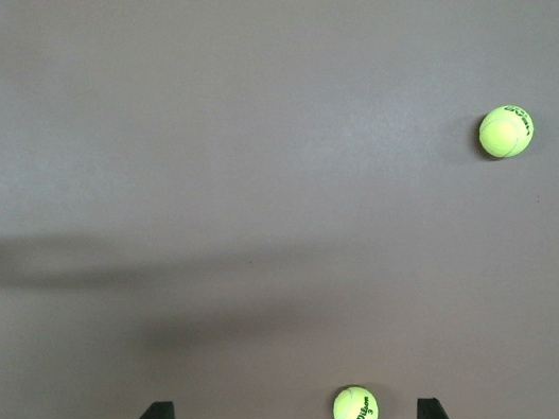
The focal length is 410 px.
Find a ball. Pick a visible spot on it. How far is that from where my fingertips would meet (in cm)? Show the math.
Where the fingertips would meet: at (296, 405), depth ≈ 16.4 cm
Ball: at (506, 129), depth ≈ 52.3 cm
Forward = object depth - fingertip depth = 52.3 - 16.4 = 35.9 cm
Right of the fingertips ≈ 24.5 cm
Down from the fingertips ≈ -22.2 cm
Distance = sqrt(forward^2 + right^2 + down^2) = sqrt(35.9^2 + 24.5^2 + (-22.2)^2) = 48.8 cm
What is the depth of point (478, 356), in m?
0.640
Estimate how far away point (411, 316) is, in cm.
63.0
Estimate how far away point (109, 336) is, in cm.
64.2
